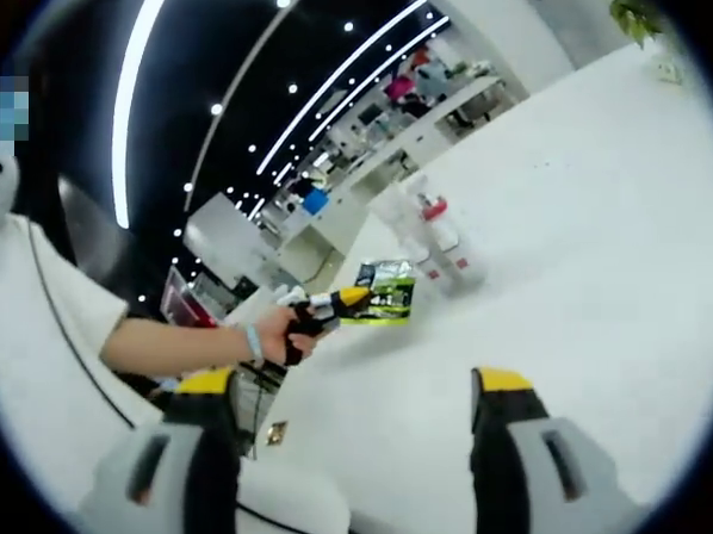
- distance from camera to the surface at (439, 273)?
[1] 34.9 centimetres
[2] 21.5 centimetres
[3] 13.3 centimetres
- 1
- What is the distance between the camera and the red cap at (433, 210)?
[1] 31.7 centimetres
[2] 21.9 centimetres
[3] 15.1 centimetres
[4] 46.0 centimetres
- 1
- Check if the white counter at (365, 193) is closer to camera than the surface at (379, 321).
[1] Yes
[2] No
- 2
